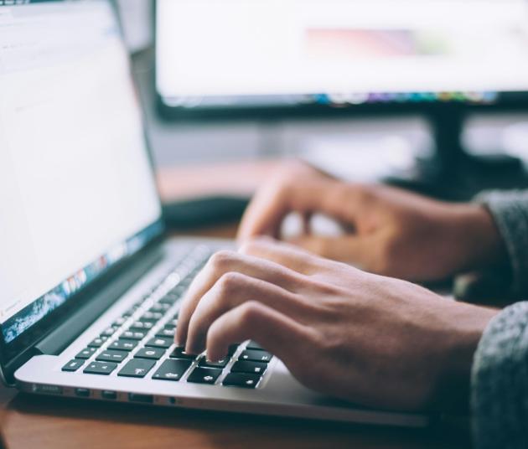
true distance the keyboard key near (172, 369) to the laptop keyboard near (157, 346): 2.9 cm
